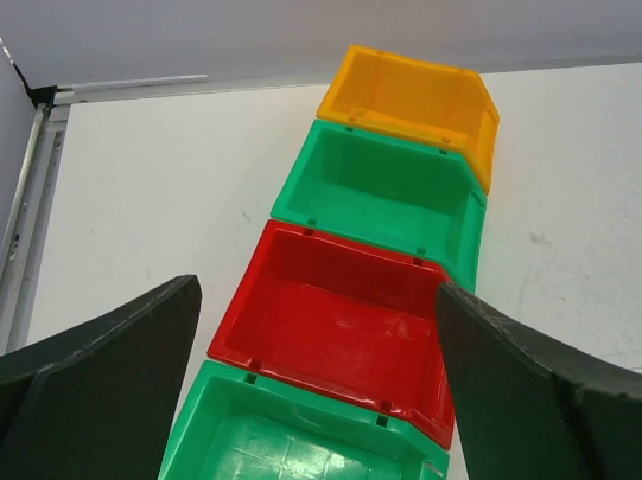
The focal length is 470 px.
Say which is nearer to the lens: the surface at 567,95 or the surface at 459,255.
surface at 459,255
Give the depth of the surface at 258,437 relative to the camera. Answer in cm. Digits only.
35.8
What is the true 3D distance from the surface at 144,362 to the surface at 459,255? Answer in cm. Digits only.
33.6
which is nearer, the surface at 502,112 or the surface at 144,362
surface at 144,362
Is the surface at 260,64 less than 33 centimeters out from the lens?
nope
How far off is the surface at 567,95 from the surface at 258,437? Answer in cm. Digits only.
55.1
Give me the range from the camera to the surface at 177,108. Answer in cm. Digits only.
55.8
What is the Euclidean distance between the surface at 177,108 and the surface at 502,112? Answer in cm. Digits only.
39.6
